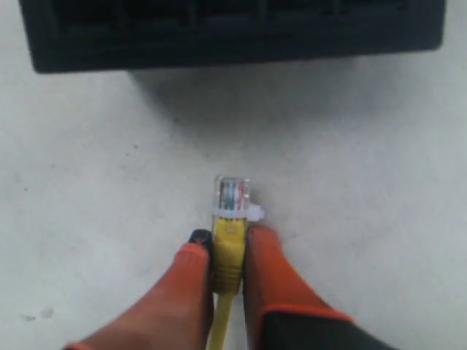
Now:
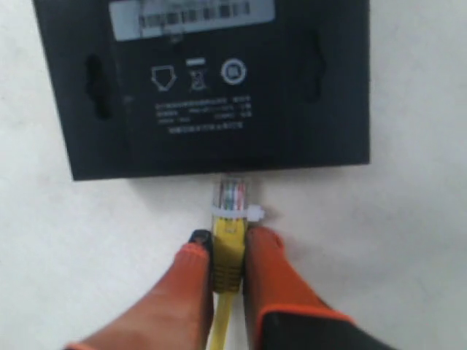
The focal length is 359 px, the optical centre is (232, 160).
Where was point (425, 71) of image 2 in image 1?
out of view
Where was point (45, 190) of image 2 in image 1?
hidden
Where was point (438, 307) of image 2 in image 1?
out of view
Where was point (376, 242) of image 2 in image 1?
out of view
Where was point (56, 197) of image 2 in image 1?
hidden
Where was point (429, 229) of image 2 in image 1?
out of view
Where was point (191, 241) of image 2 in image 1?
on the gripper
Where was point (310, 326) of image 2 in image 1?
on the gripper
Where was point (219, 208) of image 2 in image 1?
moved
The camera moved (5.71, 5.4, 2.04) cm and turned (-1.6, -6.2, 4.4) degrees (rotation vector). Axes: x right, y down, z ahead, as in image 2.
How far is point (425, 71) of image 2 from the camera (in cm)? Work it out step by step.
Match in image 1: out of view, so can't triangulate
Depth ≈ 10.4 cm
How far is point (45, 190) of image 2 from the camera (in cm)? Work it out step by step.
Match in image 1: hidden, so can't triangulate
Depth ≈ 13.2 cm
